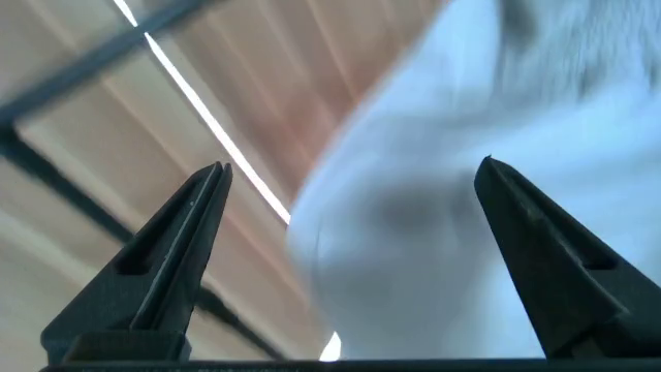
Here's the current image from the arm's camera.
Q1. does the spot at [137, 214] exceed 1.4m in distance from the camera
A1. No

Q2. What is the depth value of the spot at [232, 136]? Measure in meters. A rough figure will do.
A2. 0.63m

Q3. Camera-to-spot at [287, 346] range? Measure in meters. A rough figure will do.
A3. 1.03m

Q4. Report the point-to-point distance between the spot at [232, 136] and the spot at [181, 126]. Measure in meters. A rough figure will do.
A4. 0.09m

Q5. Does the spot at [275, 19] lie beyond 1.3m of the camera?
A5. No

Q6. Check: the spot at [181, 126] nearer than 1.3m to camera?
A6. Yes

